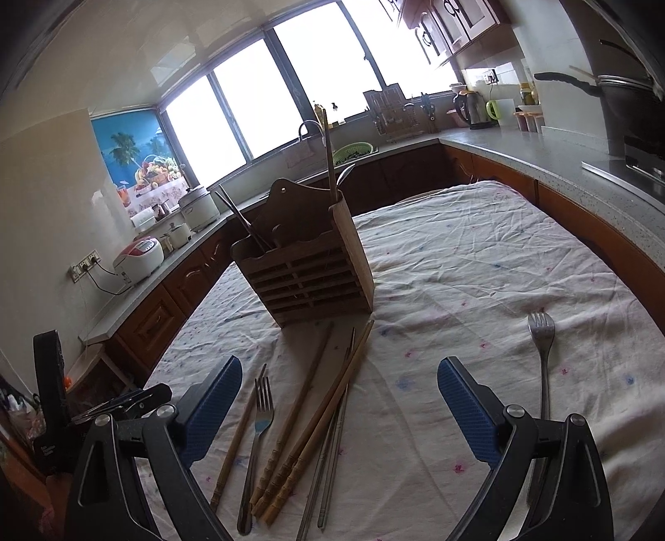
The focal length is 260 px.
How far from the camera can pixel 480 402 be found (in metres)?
0.073

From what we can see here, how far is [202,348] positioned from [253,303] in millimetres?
129

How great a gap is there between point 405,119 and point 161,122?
235.4cm

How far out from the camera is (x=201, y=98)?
66.99 inches

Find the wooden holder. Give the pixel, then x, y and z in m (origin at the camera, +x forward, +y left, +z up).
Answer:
(308, 271), at (0.301, 0.035, 0.017)

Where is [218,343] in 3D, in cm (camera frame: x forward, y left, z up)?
(39.6, 20.3, -9.9)

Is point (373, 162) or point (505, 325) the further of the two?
point (373, 162)

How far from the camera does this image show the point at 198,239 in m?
1.341

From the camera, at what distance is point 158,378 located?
378 mm

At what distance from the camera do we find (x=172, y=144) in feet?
6.251

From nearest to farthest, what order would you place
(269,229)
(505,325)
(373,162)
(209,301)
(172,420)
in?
(172,420) → (505,325) → (269,229) → (209,301) → (373,162)

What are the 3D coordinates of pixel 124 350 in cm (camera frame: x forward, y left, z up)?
(76.5, 89.3, -27.2)

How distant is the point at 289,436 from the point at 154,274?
1.302m

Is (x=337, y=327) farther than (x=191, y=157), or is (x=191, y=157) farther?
(x=191, y=157)

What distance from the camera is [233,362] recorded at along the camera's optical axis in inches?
4.23

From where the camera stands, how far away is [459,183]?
1092mm

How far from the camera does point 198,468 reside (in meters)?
0.198

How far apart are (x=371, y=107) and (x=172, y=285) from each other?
1.636 m

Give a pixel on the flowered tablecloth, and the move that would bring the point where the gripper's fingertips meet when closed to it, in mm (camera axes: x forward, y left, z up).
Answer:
(478, 258), offset (181, -191, 73)
